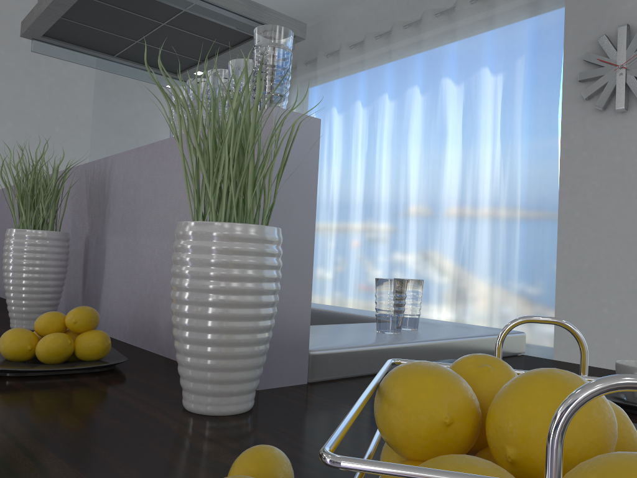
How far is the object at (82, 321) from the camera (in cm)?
95.7
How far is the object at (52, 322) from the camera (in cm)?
95.4
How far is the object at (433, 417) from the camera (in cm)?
28.3
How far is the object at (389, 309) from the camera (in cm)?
121.7
